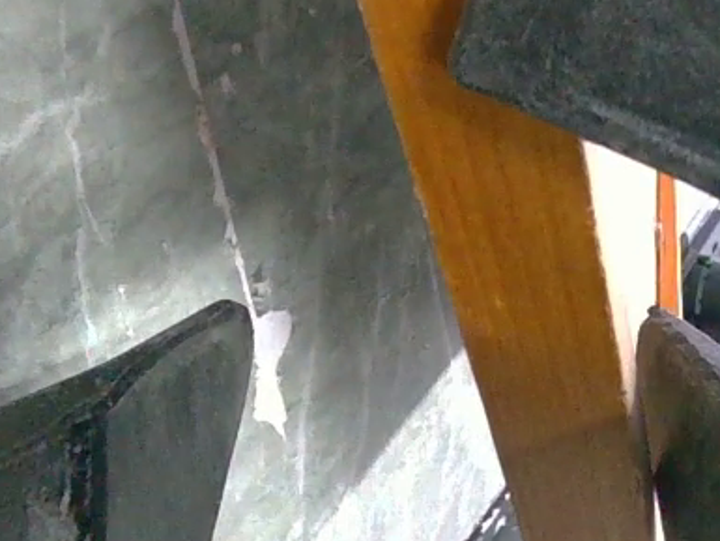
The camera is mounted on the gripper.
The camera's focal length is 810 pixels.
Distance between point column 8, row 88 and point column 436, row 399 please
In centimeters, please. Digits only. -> 17.8
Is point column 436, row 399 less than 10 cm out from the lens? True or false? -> false
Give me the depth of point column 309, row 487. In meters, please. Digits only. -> 0.232
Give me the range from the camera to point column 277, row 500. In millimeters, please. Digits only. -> 222
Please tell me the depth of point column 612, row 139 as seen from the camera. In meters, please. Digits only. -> 0.073
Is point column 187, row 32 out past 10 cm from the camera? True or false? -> true
